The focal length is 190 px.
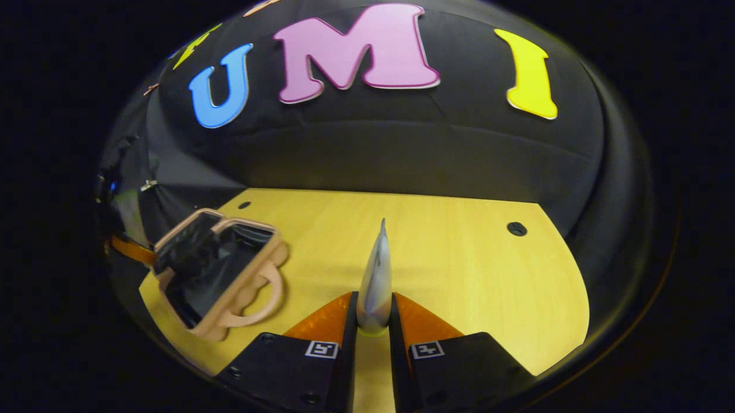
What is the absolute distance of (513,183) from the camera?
1.308ft

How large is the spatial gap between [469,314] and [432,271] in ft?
0.365

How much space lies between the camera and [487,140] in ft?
1.135

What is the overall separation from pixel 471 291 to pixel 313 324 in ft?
0.885

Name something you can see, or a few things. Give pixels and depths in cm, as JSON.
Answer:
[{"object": "suitcase", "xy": [217, 271], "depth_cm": 31.0}, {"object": "tube", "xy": [376, 276], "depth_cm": 10.1}]

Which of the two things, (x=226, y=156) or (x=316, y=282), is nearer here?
(x=316, y=282)

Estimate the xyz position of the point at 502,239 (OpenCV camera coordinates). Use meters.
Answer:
(0.295, 0.081, 0.330)

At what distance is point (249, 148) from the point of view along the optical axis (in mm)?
512

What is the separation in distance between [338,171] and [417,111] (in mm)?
284

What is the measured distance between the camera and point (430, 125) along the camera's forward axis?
364 mm

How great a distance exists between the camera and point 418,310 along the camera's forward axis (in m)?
0.102

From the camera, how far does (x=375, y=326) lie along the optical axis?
3.68 inches

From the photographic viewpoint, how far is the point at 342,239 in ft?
1.295

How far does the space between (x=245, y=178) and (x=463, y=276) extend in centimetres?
79.8

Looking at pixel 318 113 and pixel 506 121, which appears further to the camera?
pixel 318 113

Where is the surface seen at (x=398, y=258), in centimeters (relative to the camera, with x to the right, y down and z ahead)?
(5.8, 11.0, 33.4)

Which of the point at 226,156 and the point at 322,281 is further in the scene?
the point at 226,156

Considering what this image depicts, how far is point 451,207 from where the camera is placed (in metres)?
0.454
